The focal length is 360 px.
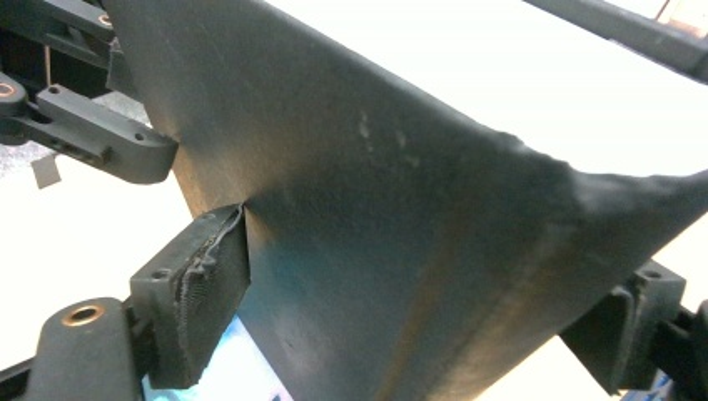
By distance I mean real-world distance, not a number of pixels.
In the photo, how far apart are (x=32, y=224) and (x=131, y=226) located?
91 mm

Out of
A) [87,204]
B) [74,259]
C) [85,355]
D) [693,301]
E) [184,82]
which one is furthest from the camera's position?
[87,204]

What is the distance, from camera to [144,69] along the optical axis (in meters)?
0.138

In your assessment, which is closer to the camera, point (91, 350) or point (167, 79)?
point (91, 350)

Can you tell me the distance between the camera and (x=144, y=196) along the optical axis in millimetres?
340

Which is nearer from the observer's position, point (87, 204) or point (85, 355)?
point (85, 355)

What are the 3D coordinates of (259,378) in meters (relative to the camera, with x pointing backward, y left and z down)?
(-0.241, 0.062, 0.119)

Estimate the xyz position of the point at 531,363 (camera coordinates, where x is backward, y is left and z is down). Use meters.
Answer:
(-0.245, -0.122, 0.111)

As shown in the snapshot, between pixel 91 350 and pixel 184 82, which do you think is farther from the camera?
pixel 184 82

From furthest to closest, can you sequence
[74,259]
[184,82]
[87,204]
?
[87,204]
[74,259]
[184,82]

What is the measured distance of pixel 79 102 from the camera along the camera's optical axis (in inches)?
4.54

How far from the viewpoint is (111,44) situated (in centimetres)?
14.9

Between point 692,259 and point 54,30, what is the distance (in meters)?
0.437

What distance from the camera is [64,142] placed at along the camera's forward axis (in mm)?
117

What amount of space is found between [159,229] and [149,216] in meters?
0.021

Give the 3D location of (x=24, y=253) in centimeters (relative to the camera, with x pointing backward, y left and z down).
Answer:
(-30.4, 27.7, 4.5)

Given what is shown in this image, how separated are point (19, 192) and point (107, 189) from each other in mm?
85

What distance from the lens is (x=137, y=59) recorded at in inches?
5.44

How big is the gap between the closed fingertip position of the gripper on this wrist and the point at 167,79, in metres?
0.086

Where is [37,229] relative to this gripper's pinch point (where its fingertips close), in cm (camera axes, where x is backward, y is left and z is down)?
(-20.6, 28.8, 2.0)

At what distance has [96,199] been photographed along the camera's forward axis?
33.9cm

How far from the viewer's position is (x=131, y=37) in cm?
13.4

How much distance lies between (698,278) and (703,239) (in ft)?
0.137

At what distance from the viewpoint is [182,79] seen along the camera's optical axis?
11.1 cm

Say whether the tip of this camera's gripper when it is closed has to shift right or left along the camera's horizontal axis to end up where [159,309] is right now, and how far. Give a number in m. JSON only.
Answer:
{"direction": "left", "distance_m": 0.040}

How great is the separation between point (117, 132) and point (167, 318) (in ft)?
0.282

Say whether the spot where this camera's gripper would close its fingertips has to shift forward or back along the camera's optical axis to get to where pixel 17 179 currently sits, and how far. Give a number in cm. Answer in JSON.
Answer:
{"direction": "forward", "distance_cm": 24.5}
